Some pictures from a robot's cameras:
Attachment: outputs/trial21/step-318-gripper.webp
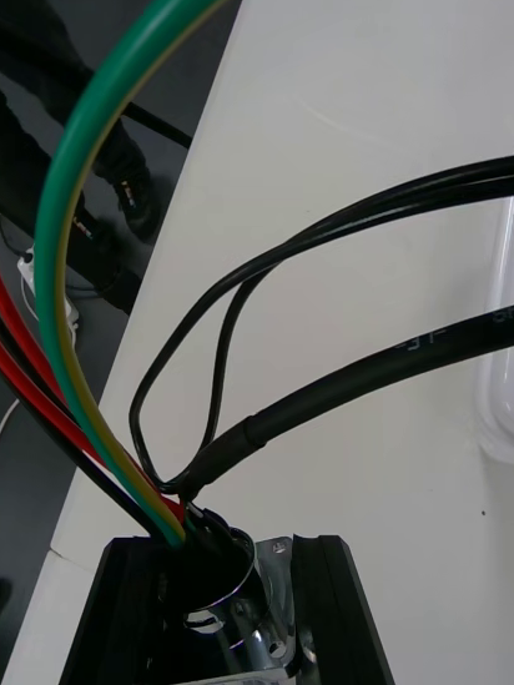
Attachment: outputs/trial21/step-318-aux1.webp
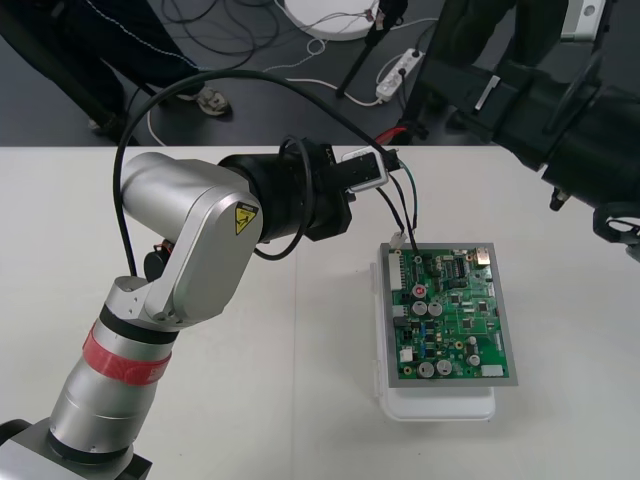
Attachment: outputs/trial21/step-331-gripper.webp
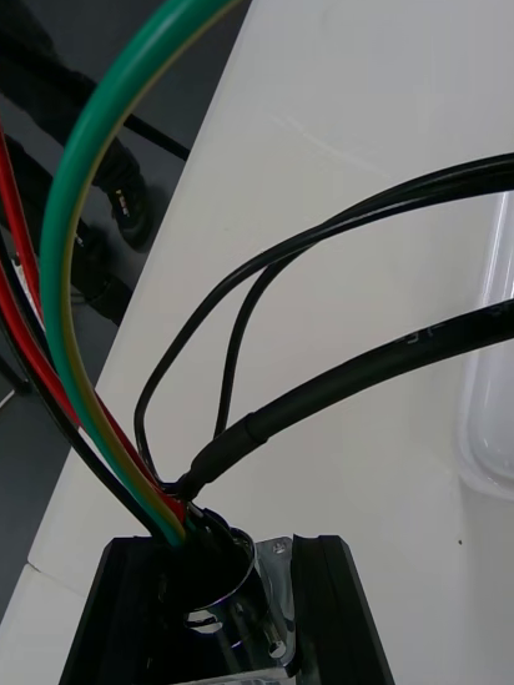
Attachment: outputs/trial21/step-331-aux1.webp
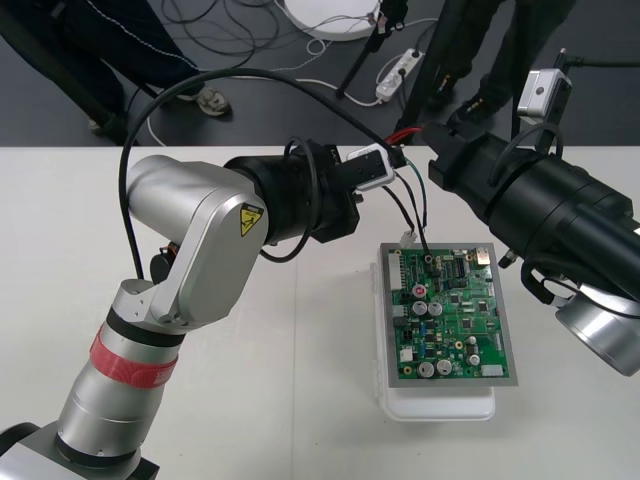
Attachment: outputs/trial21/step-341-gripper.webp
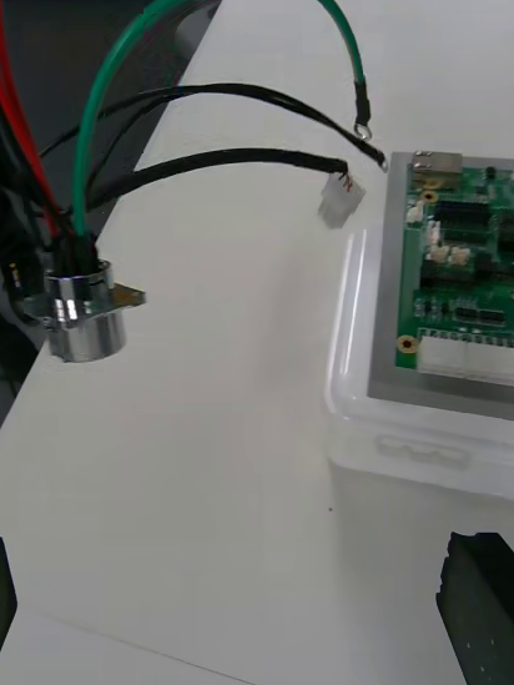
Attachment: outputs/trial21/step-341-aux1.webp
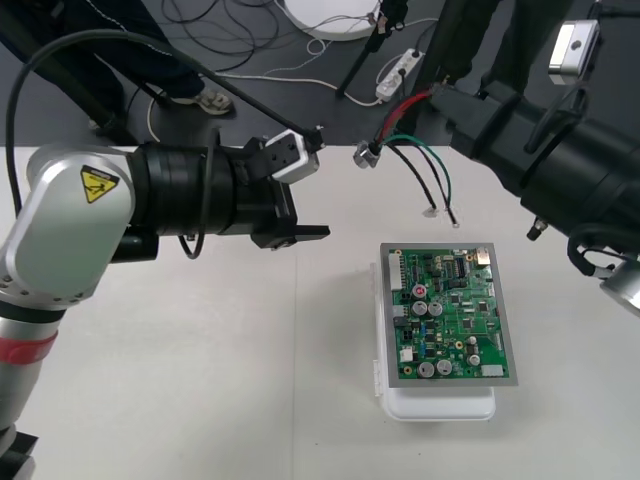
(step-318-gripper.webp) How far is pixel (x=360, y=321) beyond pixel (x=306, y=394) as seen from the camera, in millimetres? About 225 mm.
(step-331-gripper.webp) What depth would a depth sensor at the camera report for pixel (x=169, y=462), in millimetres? About 321 mm.
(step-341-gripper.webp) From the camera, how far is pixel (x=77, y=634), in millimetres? About 301 mm.
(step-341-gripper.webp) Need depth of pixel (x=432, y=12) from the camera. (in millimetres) About 651 mm.
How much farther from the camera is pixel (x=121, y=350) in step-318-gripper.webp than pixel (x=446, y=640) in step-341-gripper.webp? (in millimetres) 77 mm.
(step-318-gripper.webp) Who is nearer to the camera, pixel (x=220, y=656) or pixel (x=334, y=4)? Pixel (x=220, y=656).
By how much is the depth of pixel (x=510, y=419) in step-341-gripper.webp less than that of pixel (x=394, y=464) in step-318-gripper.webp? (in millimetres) 66 mm.
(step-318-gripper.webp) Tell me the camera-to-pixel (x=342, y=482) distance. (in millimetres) About 281 mm.
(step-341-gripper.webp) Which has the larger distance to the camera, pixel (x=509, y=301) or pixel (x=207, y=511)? Pixel (x=207, y=511).
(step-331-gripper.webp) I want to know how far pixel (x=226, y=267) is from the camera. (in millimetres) About 358 mm.
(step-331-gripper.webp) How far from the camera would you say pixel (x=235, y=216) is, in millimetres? About 372 mm.
